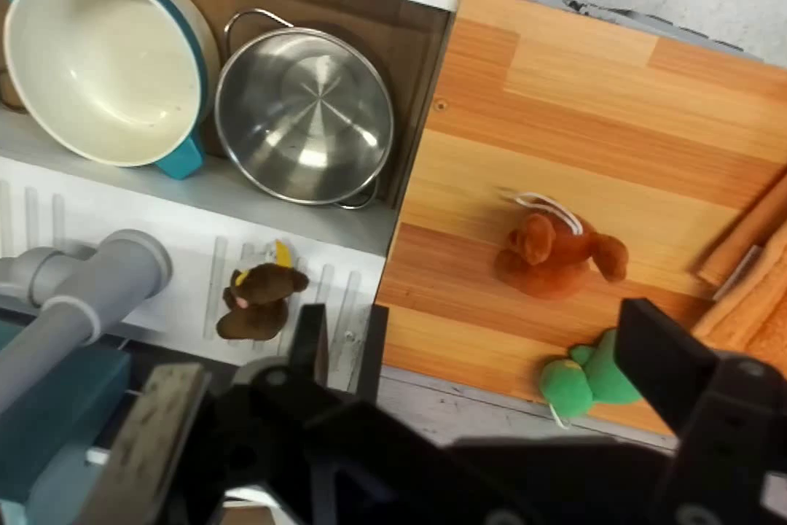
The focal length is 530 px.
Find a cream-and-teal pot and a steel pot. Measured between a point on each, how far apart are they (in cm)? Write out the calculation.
Cream-and-teal pot: pixel (109, 81), depth ~ 39.6 cm
Steel pot: pixel (307, 116), depth ~ 38.9 cm
Difference in the image plane ~ 15.0 cm
Depth difference = 39.6 - 38.9 = 0.7 cm
Straight-line distance = sqrt(difference in the image plane**2 + depth difference**2) = sqrt(15.0**2 + 0.7**2) = 15.0 cm
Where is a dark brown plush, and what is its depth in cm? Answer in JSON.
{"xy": [258, 300], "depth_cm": 32.0}
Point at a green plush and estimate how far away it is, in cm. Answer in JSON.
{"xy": [591, 383], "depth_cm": 34.7}
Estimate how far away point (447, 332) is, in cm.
36.5
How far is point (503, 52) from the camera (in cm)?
28.8
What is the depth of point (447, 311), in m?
0.357
